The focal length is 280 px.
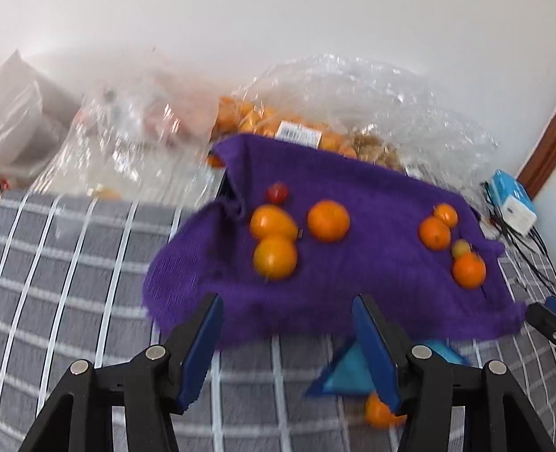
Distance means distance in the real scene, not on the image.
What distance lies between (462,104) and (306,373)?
53.0cm

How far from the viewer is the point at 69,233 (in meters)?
0.191

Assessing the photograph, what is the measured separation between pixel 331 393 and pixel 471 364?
0.514 ft

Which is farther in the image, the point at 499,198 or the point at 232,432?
the point at 499,198

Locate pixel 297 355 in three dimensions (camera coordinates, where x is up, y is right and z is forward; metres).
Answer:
(-0.093, 0.013, 0.180)

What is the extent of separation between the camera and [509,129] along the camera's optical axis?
427 mm

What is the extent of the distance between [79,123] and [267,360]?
0.949 feet

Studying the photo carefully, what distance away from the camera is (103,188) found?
0.739ft

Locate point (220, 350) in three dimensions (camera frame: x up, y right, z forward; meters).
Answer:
(-0.085, -0.040, 0.172)

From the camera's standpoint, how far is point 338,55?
361 millimetres

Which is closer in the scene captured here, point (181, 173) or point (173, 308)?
point (173, 308)

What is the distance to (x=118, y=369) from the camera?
0.065 metres

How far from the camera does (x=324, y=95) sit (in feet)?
1.191

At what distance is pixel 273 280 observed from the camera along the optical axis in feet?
0.699

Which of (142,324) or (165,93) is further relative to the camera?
(165,93)

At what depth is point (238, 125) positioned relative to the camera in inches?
13.87

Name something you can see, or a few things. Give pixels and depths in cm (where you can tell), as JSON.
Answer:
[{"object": "blue mat", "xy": [348, 374], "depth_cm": 17.6}, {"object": "small red tomato", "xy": [278, 192], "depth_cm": 26.5}, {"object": "purple towel", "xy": [337, 298]}, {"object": "checked blanket", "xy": [70, 276], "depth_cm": 17.2}]

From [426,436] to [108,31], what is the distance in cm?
54.2
